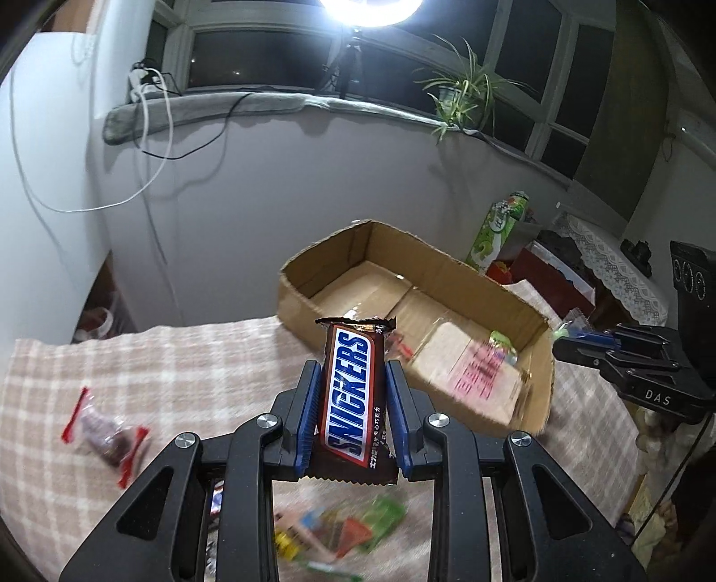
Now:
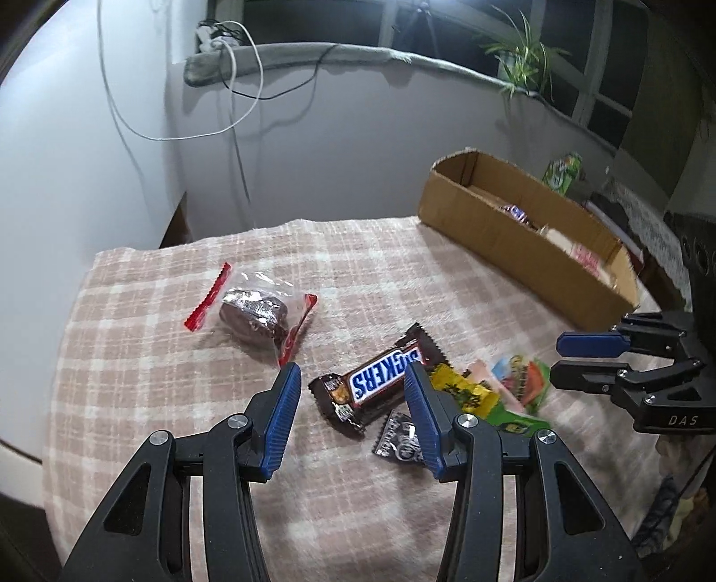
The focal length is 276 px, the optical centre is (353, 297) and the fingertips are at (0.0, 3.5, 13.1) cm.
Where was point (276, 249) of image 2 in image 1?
[132, 363]
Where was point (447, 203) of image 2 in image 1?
[296, 312]
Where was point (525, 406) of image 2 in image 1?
[342, 556]
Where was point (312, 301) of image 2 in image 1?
[142, 434]
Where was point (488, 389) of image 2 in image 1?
[292, 538]
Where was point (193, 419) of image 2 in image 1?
[79, 508]
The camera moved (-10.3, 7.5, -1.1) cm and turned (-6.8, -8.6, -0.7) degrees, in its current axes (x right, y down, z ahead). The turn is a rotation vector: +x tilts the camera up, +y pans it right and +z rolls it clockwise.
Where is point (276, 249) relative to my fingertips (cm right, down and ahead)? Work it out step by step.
Same point in image 1: (132, 363)
Lens distortion: too large to triangulate
Depth by eye ≈ 22.7 cm
Right of the camera ≈ -6.6 cm
Down from the camera ≈ -4.1 cm
From the fingertips = (right, down, depth) − fingertips = (-6.6, -4.1, 22.7) − (0.0, 3.5, 13.1) = (-6.6, -7.6, 9.6) cm
Between the fingers? no
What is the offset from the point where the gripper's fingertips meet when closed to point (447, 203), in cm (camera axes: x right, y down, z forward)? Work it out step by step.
Same point in image 1: (296, 312)
Lens distortion: too large to triangulate
Depth by eye ≈ 24.1 cm
Right of the camera ≈ 9.0 cm
Down from the camera ≈ -9.0 cm
From the fingertips = (right, down, depth) − fingertips = (9.0, -9.0, 24.1) − (0.0, 3.5, 13.1) = (9.0, -12.5, 11.0) cm
Between the fingers? no
